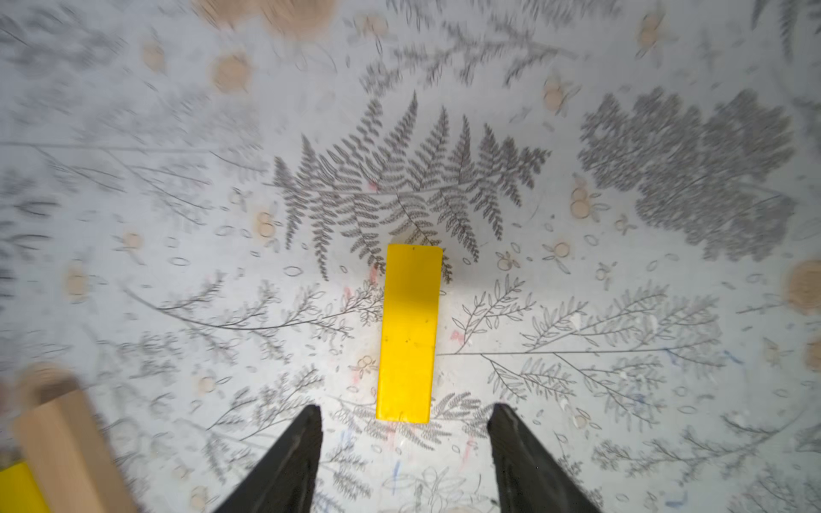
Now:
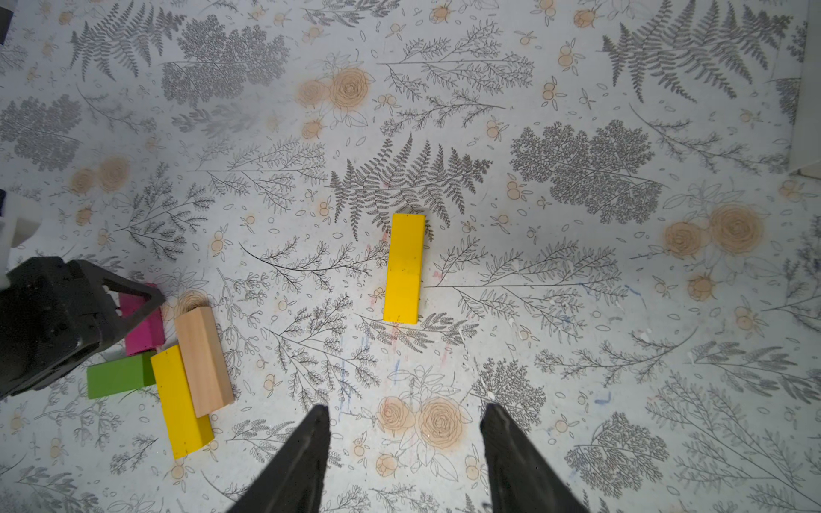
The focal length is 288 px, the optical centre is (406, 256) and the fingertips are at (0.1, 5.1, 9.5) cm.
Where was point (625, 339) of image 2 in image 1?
[714, 423]
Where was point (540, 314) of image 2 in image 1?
[605, 392]
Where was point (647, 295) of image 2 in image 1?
[751, 364]
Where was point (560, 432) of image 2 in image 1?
out of view
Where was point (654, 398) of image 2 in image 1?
[740, 497]
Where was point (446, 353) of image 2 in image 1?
[468, 449]
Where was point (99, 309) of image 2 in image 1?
out of view
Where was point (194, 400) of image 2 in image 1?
out of view
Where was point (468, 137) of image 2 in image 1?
[513, 107]
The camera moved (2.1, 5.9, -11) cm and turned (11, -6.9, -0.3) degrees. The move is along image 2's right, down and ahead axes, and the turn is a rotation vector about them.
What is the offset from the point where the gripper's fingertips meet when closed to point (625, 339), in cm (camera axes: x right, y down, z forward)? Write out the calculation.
In image 1: (714, 423)
Lens distortion: small
Without the rotation = (714, 423) rotated by (-11, 6.9, 0.3) degrees = (864, 551)
Parallax in x = 864 - 625 = 239 px
Pixels from centre = 864 - 406 = 458 px
Depth = (focal length * move right - pixels from centre * move ahead) / parallax = (288 * 2.1 - 458 * (-11)) / 239 = (604.8 - (-5038)) / 239 = 5642.8 / 239 = 23.6 cm
Right of the camera: about 18.0 cm
Down from the camera: about 6.4 cm
From the fingertips = (right, down, depth) - fingertips = (18.0, 6.4, 23.6) - (0.1, 5.1, 9.5) = (17.9, 1.3, 14.1) cm
Would closing now pinch that exact spot? no
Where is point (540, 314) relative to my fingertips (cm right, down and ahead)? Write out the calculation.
In image 1: (605, 392)
Lens distortion: small
Without the rotation = (605, 392) rotated by (-11, 6.9, 0.3) degrees = (692, 489)
Parallax in y = 489 - 314 = 175 px
Pixels from centre = 489 - 256 = 233 px
Depth = (focal length * move down - pixels from centre * move ahead) / parallax = (288 * 5.9 - 233 * (-11)) / 175 = (1699.2 - (-2563)) / 175 = 4262.2 / 175 = 24.4 cm
Right of the camera: about 11.3 cm
Down from the camera: about 4.6 cm
From the fingertips = (right, down, depth) - fingertips = (11.3, 4.6, 24.4) - (0.1, 5.1, 9.5) = (11.2, -0.5, 14.9) cm
Would closing now pinch that exact spot? no
